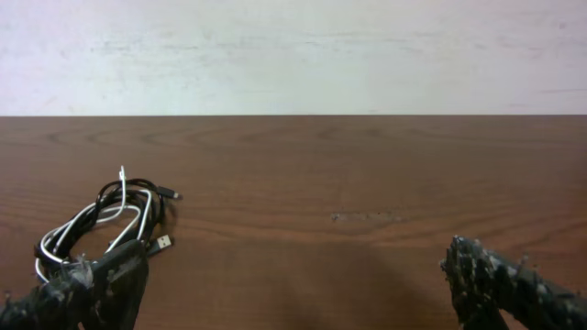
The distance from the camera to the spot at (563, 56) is 51.6 cm.
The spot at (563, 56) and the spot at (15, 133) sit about 105.2 cm from each other.
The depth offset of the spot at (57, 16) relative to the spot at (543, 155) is 10.5 cm.
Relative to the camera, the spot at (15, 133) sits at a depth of 60.3 cm.
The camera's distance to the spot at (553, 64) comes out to 52.4 cm.
